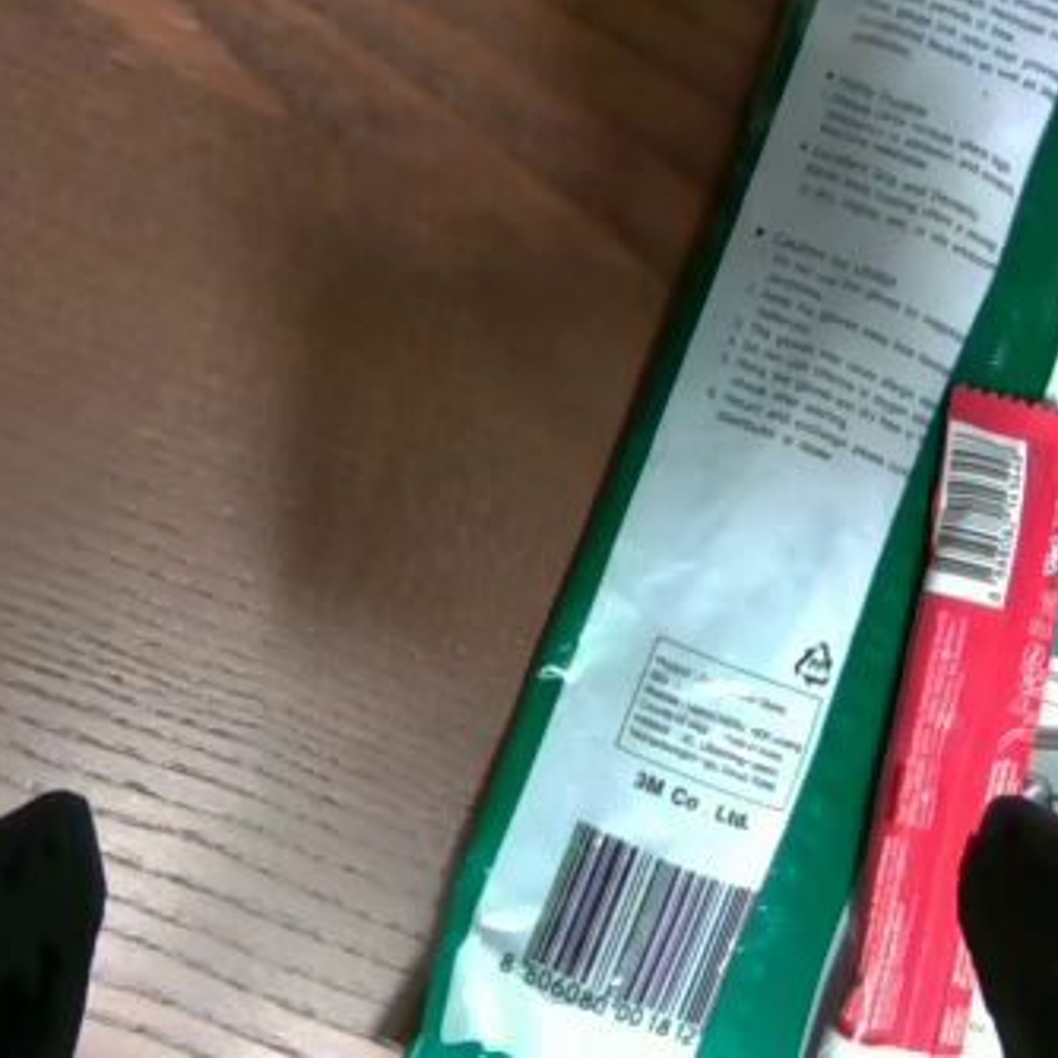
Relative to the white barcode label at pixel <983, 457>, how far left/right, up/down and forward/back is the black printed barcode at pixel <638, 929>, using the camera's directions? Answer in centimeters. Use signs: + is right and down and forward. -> -6.6, 8.8, -0.4
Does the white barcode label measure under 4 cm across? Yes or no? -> yes
